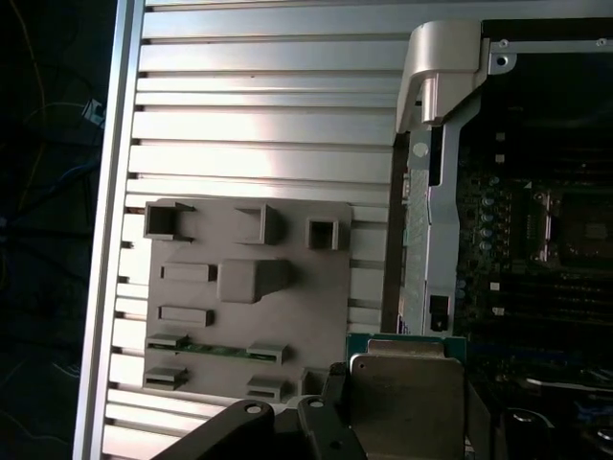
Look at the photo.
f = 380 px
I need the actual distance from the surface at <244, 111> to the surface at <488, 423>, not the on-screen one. 35.4 cm.
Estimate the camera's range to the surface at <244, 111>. 38.5 cm.
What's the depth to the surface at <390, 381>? 12.4 cm.
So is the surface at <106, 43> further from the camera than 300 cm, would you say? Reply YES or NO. NO.
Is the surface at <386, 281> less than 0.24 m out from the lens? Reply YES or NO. NO.
